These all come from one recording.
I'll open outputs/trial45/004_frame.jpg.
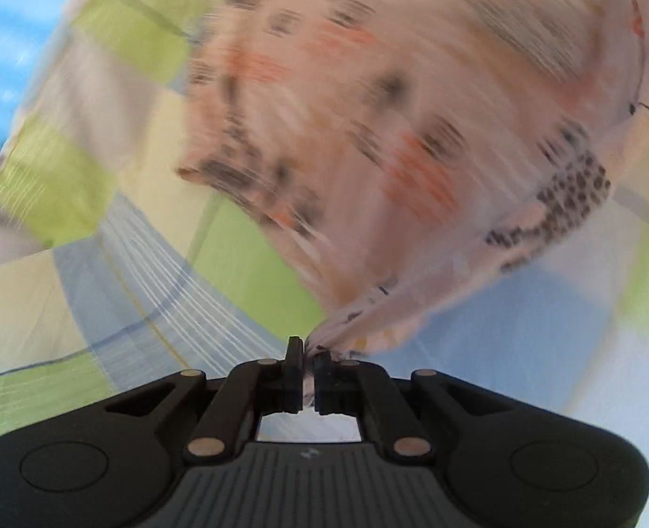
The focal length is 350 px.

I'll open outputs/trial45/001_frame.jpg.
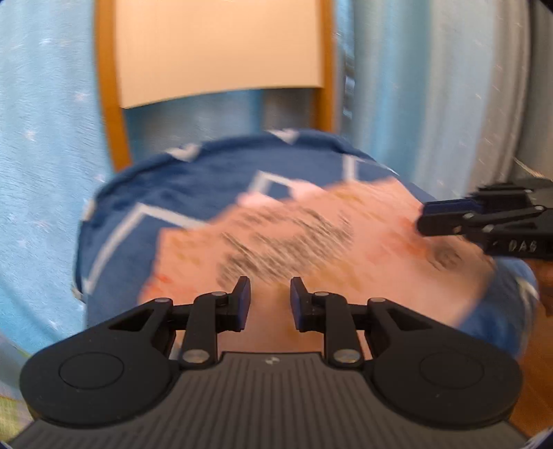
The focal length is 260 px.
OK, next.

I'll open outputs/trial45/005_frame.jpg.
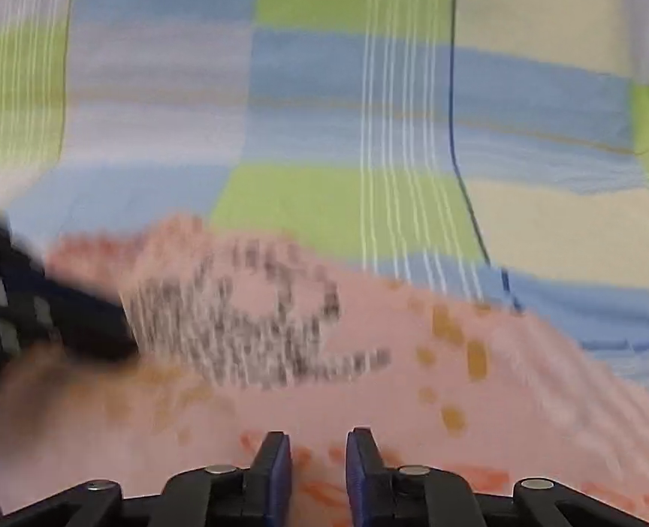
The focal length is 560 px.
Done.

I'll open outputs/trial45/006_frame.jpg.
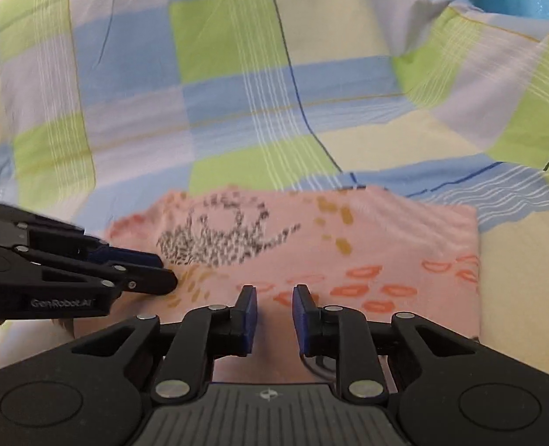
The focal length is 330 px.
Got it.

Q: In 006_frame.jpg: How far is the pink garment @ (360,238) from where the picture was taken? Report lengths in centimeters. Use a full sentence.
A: The depth of the pink garment @ (360,238) is 20.7 cm.
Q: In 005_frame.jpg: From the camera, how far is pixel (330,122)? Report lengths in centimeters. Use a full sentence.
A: Pixel (330,122) is at a depth of 49.3 cm.
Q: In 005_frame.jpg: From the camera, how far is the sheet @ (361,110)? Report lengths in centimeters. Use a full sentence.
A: The sheet @ (361,110) is at a depth of 49.5 cm.
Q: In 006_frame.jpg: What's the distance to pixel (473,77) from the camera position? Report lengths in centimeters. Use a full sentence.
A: The distance between the lens and pixel (473,77) is 34.8 cm.
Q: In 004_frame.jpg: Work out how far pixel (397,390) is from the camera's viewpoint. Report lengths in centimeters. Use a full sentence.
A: The photo places pixel (397,390) at a depth of 8.2 cm.
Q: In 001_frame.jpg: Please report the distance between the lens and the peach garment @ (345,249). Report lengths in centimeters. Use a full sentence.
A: The peach garment @ (345,249) sits 19.4 cm from the camera.
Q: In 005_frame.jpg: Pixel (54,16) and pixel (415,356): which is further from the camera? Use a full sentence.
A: Between pixel (54,16) and pixel (415,356), the more distant from the lens is pixel (54,16).
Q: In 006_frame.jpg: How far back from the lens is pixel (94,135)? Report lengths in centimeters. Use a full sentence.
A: Pixel (94,135) has a depth from the camera of 47.9 cm.
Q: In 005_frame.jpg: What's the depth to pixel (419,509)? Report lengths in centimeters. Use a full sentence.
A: The estimated depth of pixel (419,509) from the camera is 9.0 cm.
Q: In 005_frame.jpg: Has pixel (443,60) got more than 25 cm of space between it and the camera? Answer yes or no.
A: yes
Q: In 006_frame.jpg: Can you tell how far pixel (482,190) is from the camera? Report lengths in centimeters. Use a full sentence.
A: The camera's distance to pixel (482,190) comes out to 25.2 cm.
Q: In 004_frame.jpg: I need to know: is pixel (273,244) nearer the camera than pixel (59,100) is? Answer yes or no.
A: yes
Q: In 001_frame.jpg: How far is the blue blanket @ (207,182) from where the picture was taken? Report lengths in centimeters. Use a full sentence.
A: The z-distance from the camera to the blue blanket @ (207,182) is 29.1 cm.
